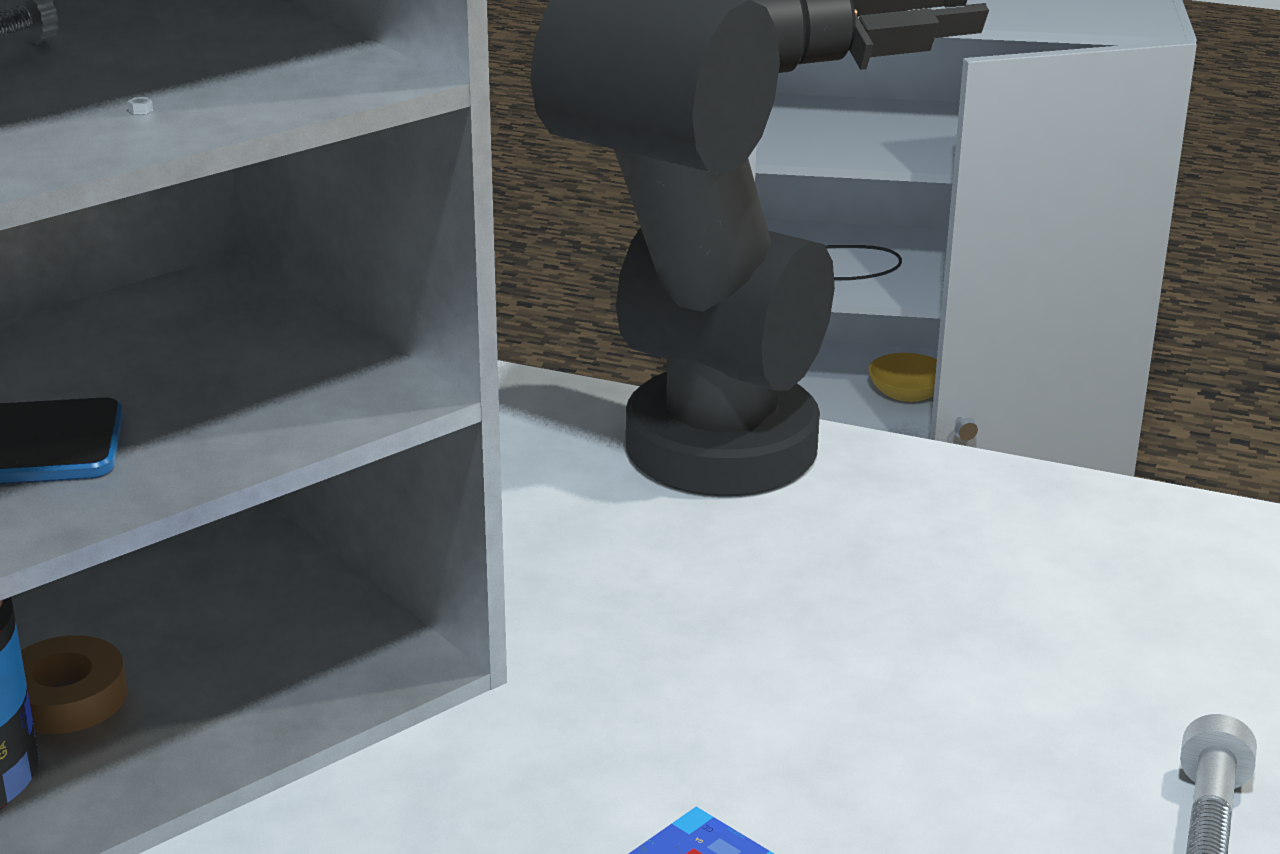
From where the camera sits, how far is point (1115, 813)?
3.440 ft

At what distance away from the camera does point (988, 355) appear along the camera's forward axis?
236.0 centimetres

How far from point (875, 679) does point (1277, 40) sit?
170.15 inches

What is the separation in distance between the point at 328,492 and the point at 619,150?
27.0 centimetres

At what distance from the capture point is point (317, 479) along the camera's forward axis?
99.8cm

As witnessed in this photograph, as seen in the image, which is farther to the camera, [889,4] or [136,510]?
[889,4]

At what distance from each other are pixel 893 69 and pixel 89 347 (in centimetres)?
164.0

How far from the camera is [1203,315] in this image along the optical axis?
3.67m

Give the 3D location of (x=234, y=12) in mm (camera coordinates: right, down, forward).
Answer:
(-213, -217, 1061)

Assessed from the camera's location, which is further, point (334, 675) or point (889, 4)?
point (889, 4)

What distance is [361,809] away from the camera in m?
1.05

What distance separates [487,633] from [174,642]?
0.609ft

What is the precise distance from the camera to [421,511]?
3.730 ft

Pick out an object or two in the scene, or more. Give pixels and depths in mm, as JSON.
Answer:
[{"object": "nut", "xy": [140, 105], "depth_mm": 924}]

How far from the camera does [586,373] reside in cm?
345.3

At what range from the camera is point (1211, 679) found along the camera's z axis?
3.780 ft

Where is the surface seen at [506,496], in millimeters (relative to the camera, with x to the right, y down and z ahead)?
(-87, 45, 1324)

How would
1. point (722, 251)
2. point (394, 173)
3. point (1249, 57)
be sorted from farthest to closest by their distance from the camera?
1. point (1249, 57)
2. point (722, 251)
3. point (394, 173)
